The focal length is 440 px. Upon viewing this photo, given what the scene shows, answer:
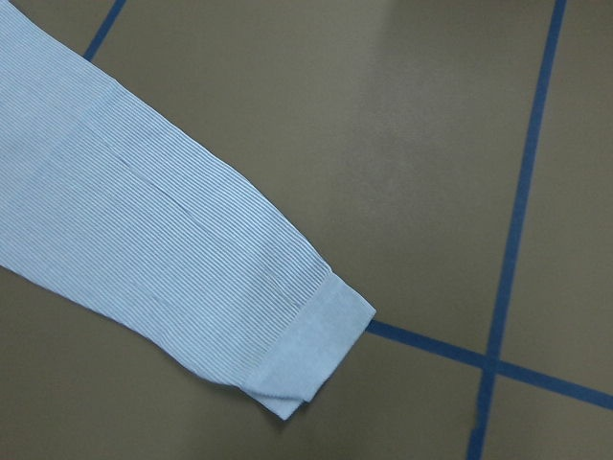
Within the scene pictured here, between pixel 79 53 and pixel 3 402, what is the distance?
301mm

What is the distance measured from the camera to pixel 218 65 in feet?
1.31

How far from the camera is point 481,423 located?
0.31 meters

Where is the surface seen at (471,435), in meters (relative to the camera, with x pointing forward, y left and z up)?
(0.304, -0.113, -0.142)

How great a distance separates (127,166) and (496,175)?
30.5 cm

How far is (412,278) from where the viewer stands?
1.110ft

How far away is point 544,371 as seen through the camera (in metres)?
0.32

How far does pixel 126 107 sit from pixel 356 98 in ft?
0.66

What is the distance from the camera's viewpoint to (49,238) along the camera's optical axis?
352mm

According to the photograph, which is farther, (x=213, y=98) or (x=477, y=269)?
(x=213, y=98)

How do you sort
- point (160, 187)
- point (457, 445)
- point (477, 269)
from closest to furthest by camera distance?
1. point (457, 445)
2. point (477, 269)
3. point (160, 187)

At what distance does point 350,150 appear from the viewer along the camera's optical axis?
372 mm

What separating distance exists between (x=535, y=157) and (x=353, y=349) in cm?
21.9

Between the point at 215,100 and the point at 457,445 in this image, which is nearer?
the point at 457,445

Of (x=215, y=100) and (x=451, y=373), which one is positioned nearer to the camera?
(x=451, y=373)

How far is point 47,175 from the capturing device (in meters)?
0.37

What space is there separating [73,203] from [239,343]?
17.9 cm

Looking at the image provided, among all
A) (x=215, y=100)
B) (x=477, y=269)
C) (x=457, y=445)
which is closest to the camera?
(x=457, y=445)

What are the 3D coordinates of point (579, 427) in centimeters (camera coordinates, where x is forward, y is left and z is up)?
(30.5, -18.8, -13.8)

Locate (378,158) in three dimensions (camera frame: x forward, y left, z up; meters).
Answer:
(0.369, -0.059, 0.058)

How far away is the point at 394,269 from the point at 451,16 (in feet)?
0.82

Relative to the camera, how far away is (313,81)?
1.290 feet

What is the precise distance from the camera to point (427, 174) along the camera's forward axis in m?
0.36
